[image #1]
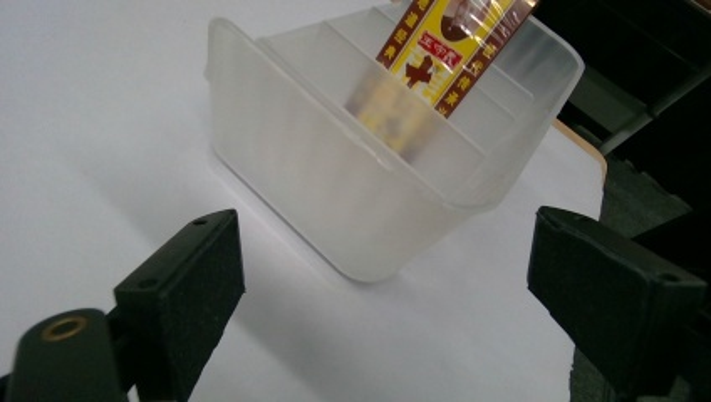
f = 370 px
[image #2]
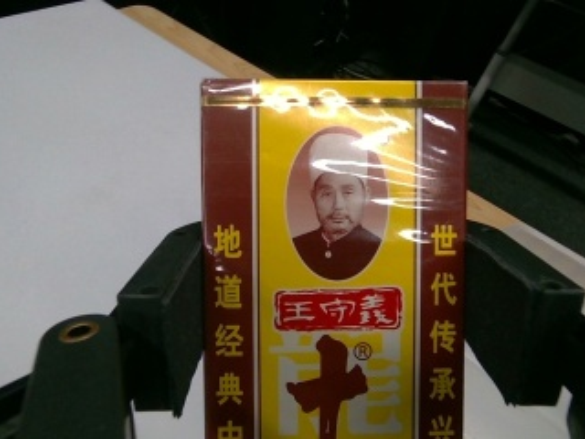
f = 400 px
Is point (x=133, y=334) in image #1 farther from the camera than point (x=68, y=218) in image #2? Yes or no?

No.

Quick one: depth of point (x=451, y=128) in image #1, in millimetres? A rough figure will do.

Approx. 200 millimetres.

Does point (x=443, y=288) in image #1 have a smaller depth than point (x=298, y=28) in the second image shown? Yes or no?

Yes.

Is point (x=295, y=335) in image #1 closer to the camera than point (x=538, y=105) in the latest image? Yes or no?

Yes.

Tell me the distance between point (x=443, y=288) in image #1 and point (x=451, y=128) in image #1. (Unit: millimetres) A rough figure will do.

Approx. 96 millimetres.

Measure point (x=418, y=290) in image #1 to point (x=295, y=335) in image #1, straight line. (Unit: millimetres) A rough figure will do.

Approx. 77 millimetres.

